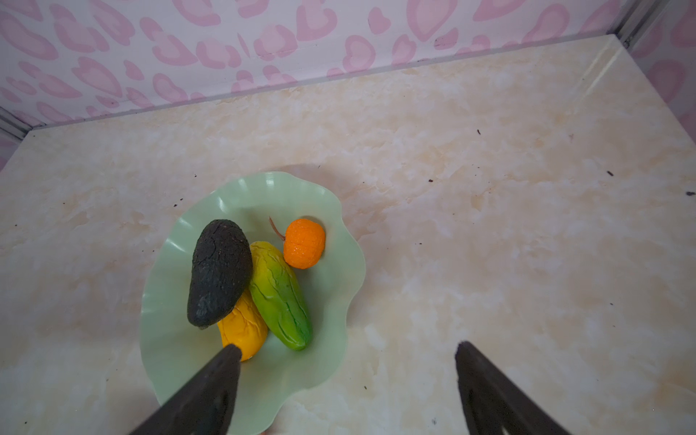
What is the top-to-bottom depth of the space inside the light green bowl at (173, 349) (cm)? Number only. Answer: 5.4
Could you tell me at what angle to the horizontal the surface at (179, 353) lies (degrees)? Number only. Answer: 51
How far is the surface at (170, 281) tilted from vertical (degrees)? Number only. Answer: 44
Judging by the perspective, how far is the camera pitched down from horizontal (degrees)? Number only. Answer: 63
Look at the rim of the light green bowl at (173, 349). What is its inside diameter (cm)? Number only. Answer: 21.0
